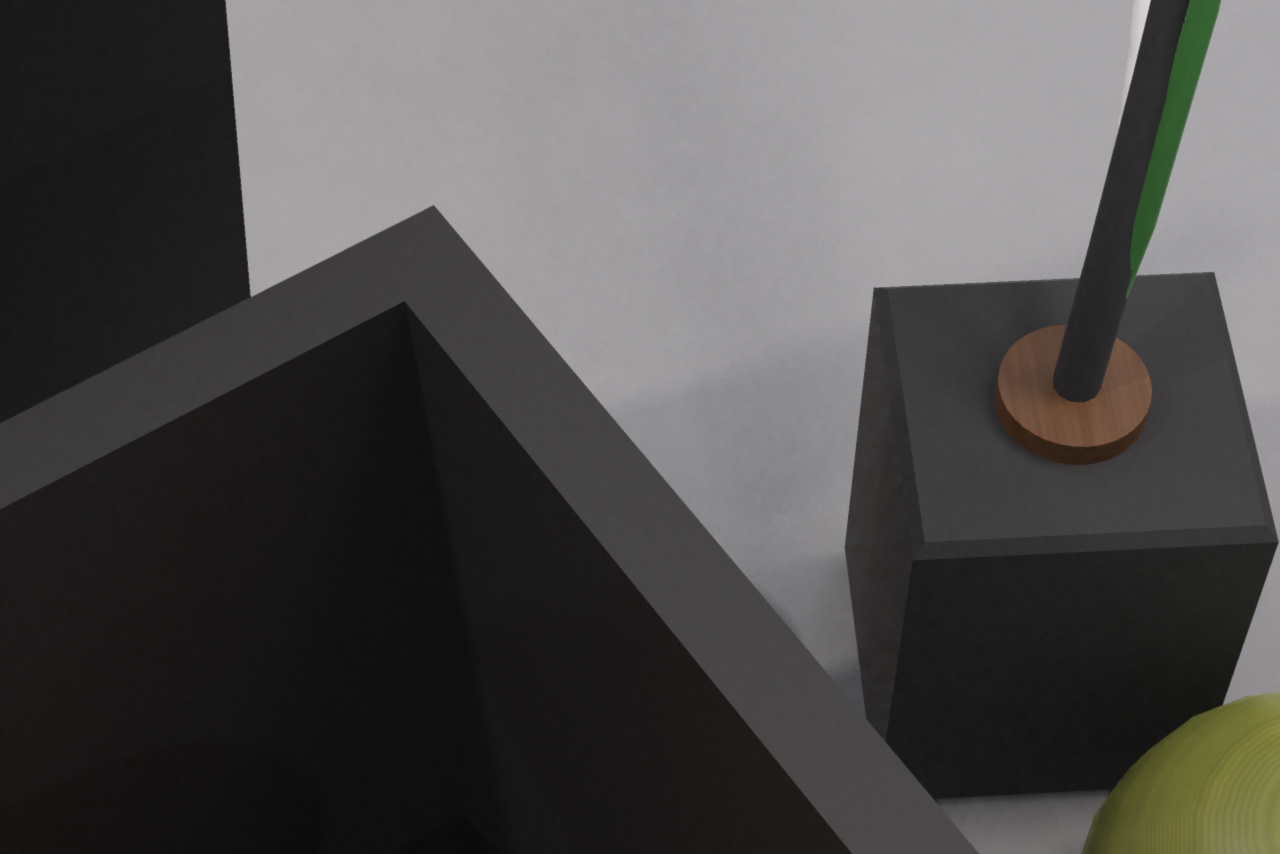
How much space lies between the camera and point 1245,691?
50.8cm

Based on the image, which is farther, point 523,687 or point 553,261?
point 553,261

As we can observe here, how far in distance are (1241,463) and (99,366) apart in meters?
0.184

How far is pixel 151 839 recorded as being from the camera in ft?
1.318

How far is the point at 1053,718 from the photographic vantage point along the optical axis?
1.547 feet

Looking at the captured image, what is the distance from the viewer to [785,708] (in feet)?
1.018

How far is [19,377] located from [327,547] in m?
0.076

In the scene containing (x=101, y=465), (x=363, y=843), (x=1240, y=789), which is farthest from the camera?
(x=363, y=843)

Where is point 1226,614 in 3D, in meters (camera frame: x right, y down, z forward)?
(0.096, 0.031, 0.447)

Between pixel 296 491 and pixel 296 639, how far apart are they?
0.034m

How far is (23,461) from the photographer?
0.330 m

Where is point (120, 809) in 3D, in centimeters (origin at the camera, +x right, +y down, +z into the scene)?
(-7.5, 5.5, 39.1)

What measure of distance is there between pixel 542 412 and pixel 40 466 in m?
0.061

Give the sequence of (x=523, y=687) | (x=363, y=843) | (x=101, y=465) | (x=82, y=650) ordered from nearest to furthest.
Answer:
(x=101, y=465), (x=82, y=650), (x=523, y=687), (x=363, y=843)

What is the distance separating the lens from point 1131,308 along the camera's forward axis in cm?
45.5

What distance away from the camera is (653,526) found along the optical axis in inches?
12.79

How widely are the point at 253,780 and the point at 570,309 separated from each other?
0.178 m

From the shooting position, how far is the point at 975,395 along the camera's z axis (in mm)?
445

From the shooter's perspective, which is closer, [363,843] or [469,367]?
[469,367]

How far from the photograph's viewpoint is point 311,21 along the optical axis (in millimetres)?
610

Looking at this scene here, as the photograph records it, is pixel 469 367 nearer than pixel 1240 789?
Yes

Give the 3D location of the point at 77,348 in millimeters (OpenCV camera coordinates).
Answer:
(-88, -12, 427)

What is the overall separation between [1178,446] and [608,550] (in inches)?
5.80
